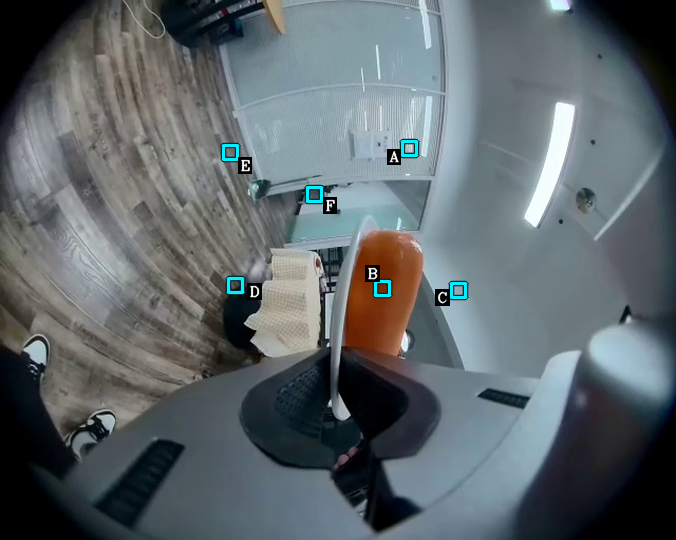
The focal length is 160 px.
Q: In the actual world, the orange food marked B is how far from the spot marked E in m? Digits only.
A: 1.79
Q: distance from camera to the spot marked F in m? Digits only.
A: 3.70
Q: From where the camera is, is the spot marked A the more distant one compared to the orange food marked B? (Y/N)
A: Y
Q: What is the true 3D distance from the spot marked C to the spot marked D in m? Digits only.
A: 2.40
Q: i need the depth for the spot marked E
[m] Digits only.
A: 1.11
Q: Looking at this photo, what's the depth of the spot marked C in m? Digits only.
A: 1.69
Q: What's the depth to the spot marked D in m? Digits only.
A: 1.17
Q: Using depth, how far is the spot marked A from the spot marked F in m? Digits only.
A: 2.67
